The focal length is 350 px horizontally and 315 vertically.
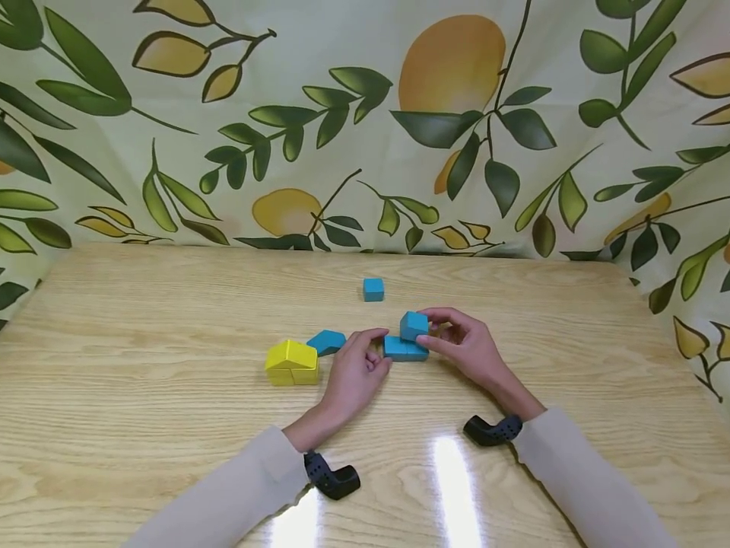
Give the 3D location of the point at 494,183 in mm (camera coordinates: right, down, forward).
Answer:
(185, -144, 505)

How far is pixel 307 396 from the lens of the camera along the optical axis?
0.46 metres

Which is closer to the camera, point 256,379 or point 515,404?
point 515,404

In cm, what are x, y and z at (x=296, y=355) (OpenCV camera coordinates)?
(-8.1, 10.6, 41.3)

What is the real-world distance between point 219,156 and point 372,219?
23.4 cm

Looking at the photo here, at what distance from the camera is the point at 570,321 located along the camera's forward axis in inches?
22.18

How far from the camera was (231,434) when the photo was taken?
419 mm

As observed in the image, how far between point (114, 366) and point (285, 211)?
13.07 inches

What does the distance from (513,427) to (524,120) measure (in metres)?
0.40

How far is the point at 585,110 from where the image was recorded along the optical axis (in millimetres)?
415

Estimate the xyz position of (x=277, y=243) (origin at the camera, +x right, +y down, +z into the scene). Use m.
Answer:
(-0.157, -0.060, 0.632)

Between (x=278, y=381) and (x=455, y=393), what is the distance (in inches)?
9.28

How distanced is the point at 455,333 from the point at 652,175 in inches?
14.02

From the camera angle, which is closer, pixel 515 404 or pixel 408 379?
pixel 515 404

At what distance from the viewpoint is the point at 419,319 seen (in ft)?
1.55

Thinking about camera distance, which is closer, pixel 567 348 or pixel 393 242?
pixel 567 348

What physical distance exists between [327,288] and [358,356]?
7.08 inches

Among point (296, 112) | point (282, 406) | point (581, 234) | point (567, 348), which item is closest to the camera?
point (296, 112)

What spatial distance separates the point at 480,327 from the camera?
1.513ft

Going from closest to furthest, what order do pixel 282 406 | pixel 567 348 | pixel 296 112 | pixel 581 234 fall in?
pixel 296 112
pixel 282 406
pixel 567 348
pixel 581 234

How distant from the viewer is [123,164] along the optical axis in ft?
1.56

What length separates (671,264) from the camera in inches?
22.46

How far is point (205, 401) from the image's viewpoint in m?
0.45
